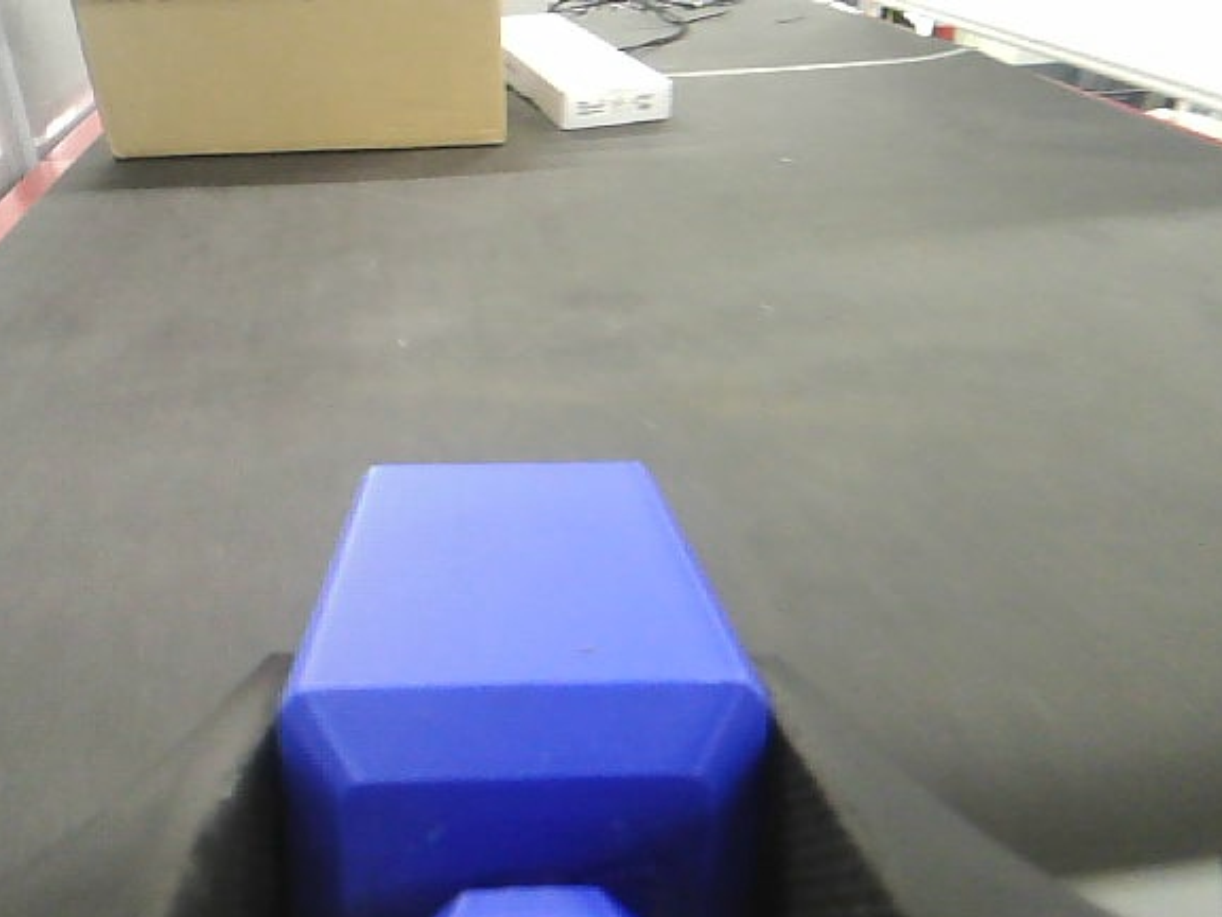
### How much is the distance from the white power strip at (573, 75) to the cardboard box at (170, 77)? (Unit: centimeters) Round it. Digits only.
49

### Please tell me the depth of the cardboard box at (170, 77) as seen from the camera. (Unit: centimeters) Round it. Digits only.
117

